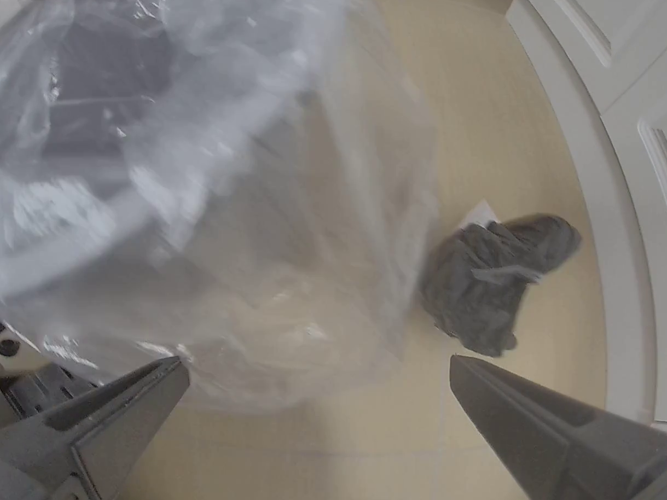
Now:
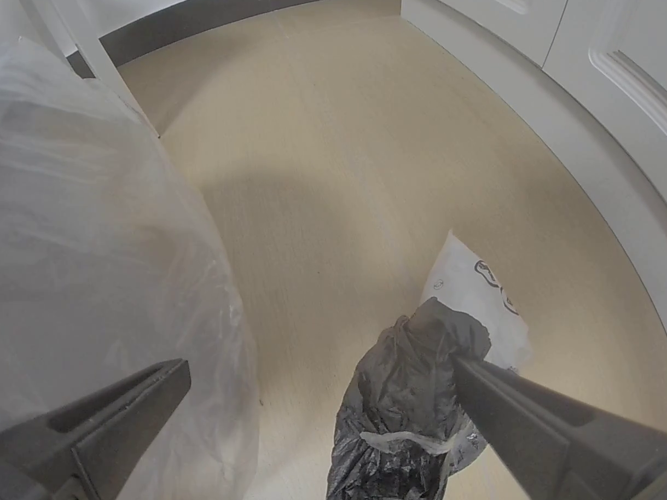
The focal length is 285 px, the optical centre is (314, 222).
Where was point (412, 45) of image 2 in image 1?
[505, 47]
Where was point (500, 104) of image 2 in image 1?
[556, 127]
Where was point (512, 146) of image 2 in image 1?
[551, 163]
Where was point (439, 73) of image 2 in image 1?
[518, 80]
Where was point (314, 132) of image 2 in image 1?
[403, 83]
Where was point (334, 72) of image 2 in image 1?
[433, 41]
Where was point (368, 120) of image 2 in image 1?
[449, 92]
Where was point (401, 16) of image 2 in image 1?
[505, 17]
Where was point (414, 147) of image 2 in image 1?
[477, 128]
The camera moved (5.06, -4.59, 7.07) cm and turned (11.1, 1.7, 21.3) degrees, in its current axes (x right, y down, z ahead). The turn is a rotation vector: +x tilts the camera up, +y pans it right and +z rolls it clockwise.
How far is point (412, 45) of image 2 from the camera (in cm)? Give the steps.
Same point in image 1: (505, 47)
Lens distortion: too large to triangulate
Estimated depth ≈ 46.7 cm
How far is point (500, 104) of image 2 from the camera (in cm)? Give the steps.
Same point in image 1: (556, 127)
Lens distortion: too large to triangulate
Estimated depth ≈ 36.1 cm
